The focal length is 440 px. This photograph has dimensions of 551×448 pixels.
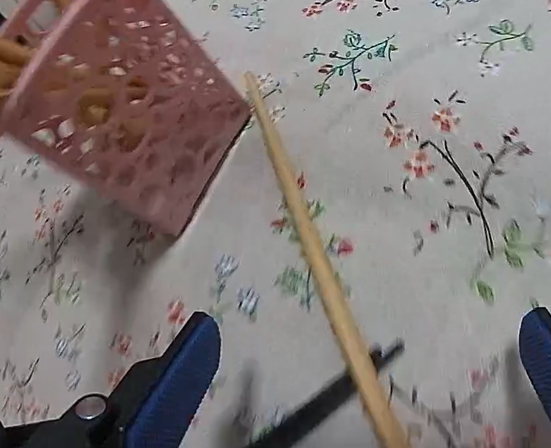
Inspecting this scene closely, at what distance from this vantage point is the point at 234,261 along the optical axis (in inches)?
6.87

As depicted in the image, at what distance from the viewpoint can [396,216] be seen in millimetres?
152

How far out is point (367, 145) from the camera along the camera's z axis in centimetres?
16.4

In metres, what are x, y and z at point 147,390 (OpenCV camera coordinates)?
(-0.029, 0.035, 0.085)

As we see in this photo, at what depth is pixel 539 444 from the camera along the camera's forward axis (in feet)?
0.341

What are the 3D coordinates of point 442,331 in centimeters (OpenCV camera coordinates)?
(5.3, 3.6, 13.1)

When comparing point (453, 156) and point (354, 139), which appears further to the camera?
point (354, 139)

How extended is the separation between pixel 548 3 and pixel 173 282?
21.0 centimetres

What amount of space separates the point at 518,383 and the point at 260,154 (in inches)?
5.38

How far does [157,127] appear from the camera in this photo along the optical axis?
6.29 inches

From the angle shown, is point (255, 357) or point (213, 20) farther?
point (213, 20)

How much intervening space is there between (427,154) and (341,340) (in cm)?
7.4

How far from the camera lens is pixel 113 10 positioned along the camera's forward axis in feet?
0.395

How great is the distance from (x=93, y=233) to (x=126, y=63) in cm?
11.0

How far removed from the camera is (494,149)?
13.9 centimetres

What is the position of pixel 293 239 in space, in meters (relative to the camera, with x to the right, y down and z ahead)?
(0.007, 0.006, 0.167)

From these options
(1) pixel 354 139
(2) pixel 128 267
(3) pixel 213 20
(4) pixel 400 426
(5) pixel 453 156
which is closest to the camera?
(4) pixel 400 426

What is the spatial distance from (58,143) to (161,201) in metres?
0.057

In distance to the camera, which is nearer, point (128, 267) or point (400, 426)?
point (400, 426)

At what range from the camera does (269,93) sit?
0.196 metres

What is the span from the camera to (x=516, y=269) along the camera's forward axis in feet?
0.416

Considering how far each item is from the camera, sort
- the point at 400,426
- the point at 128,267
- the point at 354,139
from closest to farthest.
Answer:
1. the point at 400,426
2. the point at 354,139
3. the point at 128,267

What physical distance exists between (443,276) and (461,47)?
98 millimetres
